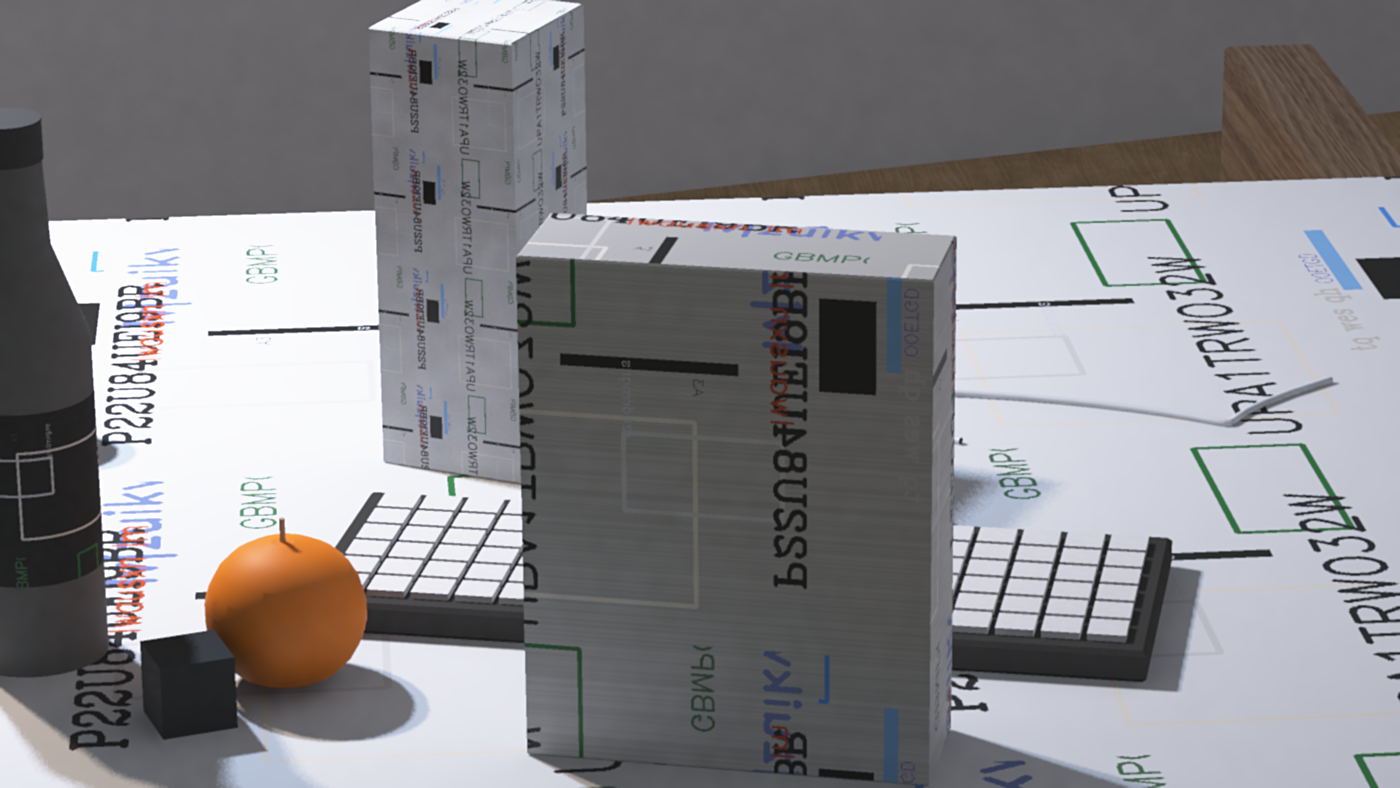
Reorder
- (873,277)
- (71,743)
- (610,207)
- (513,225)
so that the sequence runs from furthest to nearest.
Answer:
(610,207)
(513,225)
(71,743)
(873,277)

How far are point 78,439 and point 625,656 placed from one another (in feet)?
0.83

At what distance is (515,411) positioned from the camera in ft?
6.78

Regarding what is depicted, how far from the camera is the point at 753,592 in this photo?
69.11 inches

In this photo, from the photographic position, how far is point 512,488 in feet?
6.80

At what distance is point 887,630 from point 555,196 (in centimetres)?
39.3

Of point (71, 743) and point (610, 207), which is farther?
point (610, 207)

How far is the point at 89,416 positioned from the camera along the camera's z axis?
1.86 m

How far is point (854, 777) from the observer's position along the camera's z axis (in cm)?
177.3

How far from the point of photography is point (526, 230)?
6.715ft

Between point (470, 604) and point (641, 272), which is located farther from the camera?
point (470, 604)

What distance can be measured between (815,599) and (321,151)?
12.002 ft

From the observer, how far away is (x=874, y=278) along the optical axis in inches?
67.00

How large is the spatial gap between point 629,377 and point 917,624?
14.6 centimetres

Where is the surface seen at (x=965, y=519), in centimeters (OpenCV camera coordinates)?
(11.9, 5.6, 203.4)

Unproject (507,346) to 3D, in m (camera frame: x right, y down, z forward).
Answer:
(-0.087, -0.021, 2.058)

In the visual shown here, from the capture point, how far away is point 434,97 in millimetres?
2032

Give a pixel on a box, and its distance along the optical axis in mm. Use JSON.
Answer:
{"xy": [738, 495], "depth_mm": 1743}
